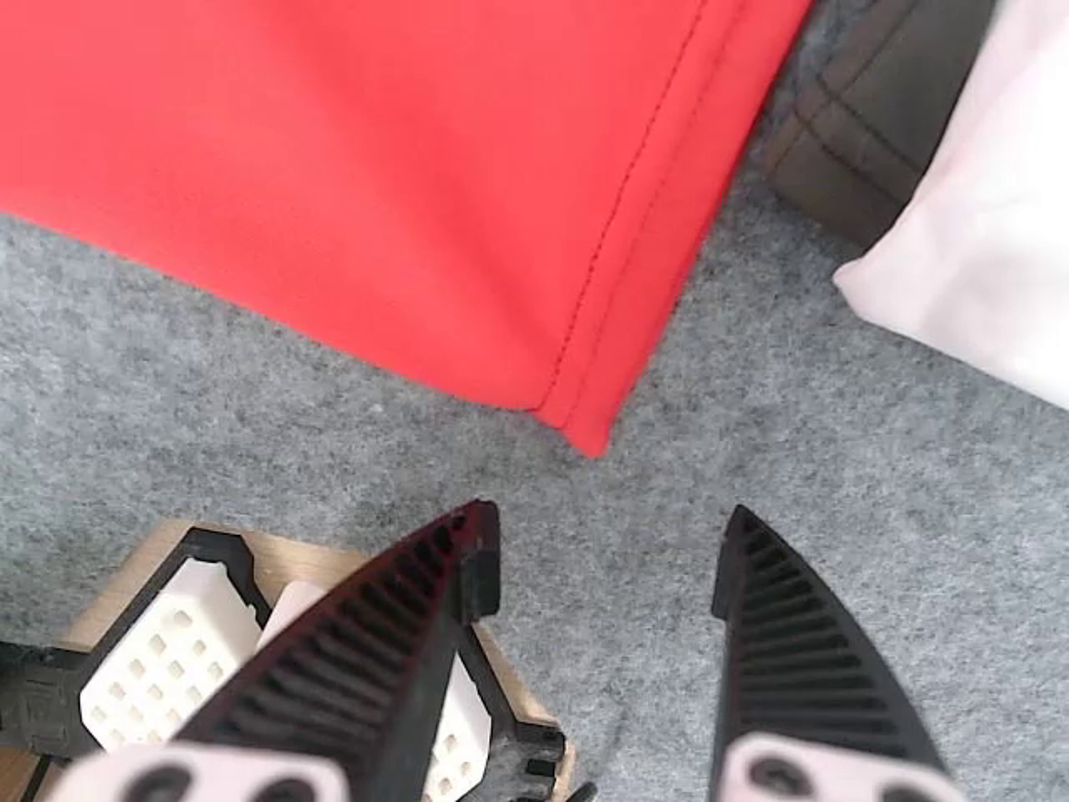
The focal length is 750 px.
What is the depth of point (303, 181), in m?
0.15
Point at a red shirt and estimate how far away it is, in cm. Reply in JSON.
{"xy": [418, 184], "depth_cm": 15.1}
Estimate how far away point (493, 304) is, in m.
0.16
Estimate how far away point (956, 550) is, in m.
0.19
